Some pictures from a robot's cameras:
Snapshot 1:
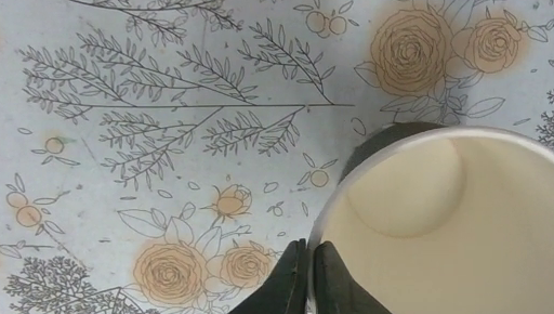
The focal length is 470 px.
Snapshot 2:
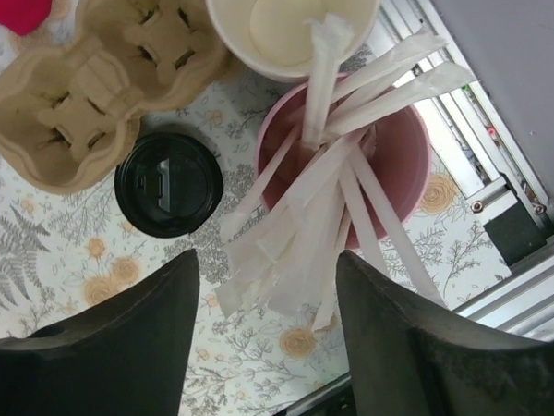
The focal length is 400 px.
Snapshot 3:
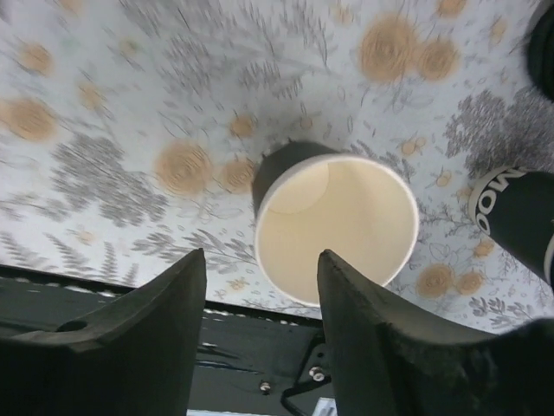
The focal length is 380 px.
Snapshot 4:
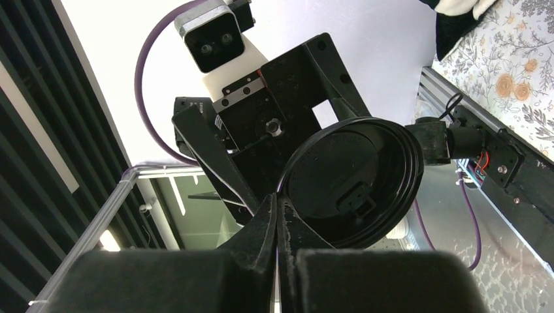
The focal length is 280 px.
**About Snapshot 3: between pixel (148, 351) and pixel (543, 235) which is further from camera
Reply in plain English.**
Between pixel (148, 351) and pixel (543, 235), the object deeper in the scene is pixel (543, 235).

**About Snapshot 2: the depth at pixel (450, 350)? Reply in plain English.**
The distance from the camera to pixel (450, 350) is 0.056 metres.

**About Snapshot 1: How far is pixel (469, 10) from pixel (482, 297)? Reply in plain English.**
The segment joining pixel (469, 10) and pixel (482, 297) has a length of 0.135 metres.

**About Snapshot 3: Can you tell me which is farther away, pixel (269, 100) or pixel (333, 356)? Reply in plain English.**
Comparing pixel (333, 356) and pixel (269, 100), the more distant object is pixel (269, 100).

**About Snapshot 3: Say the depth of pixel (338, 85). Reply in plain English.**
Pixel (338, 85) is at a depth of 0.277 metres.

